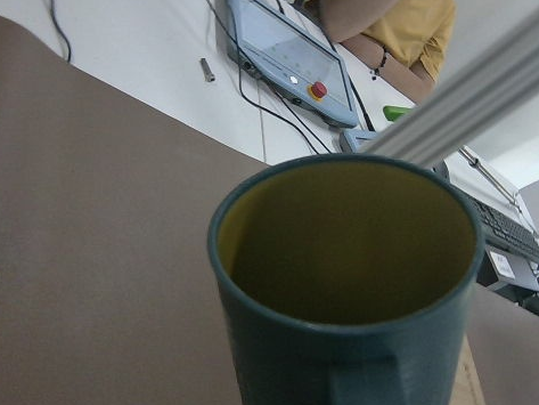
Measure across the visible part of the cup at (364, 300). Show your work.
Physical size: about 5.8 cm
Opposite edges: (221, 300), (467, 300)
Apparent size = 467 - 221 = 246 px
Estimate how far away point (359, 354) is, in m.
0.110
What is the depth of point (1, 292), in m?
0.301
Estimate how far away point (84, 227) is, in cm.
36.5
